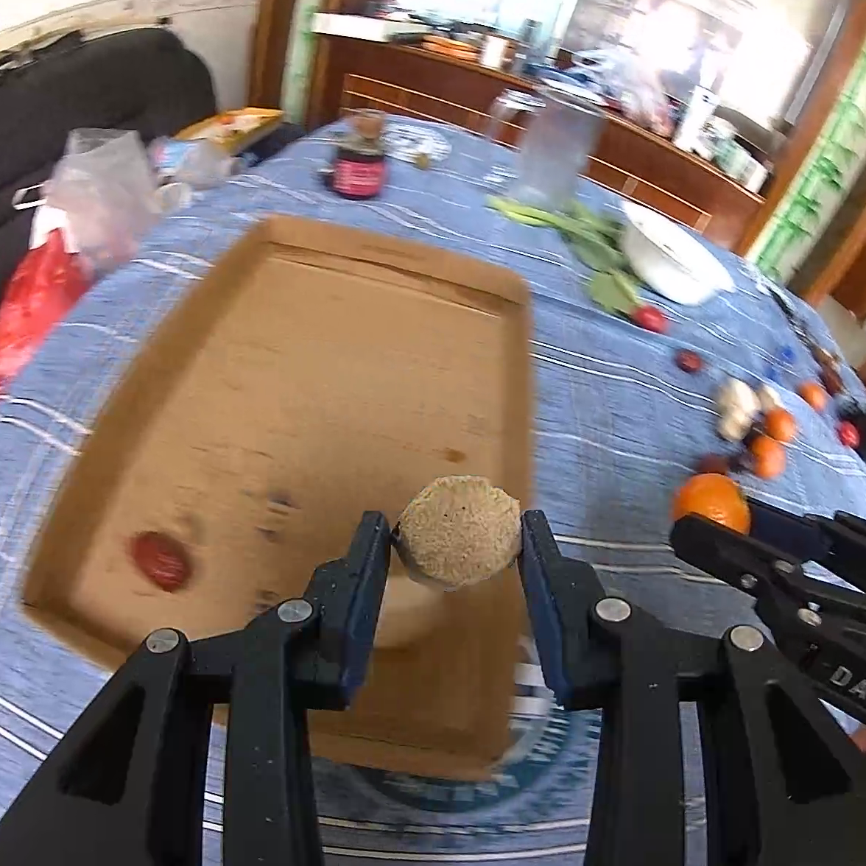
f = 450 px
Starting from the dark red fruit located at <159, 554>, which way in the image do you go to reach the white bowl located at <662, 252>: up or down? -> Up.
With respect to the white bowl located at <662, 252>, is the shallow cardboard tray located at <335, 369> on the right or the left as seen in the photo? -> Left.
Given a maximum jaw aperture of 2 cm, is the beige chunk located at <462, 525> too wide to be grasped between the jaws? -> Yes.
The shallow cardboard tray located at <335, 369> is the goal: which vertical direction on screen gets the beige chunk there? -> Up.
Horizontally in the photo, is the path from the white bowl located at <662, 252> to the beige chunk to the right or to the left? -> Left.
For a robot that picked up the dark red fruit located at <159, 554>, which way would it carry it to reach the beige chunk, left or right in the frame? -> Right.
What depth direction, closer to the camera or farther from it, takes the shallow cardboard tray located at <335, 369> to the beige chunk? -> Closer.
